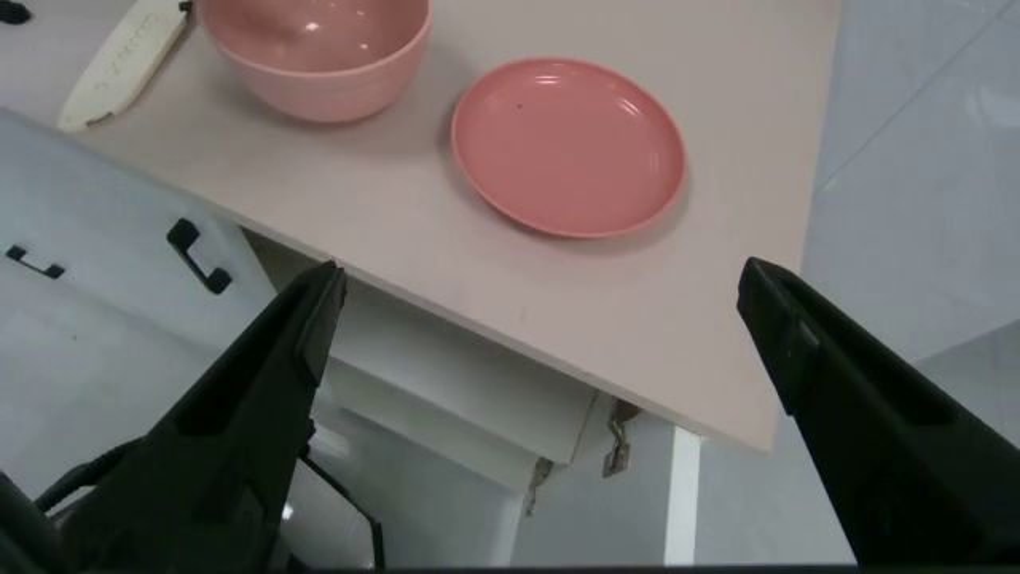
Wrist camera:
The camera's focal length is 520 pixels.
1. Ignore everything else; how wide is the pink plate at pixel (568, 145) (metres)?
Approx. 0.164 metres.
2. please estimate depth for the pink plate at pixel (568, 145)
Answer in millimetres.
Approx. 387 millimetres.
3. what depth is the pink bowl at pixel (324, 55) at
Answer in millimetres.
Approx. 390 millimetres.
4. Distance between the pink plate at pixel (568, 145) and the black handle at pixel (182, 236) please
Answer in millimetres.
Approx. 333 millimetres.
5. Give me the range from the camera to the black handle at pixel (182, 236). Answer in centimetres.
Approx. 44.5 centimetres.
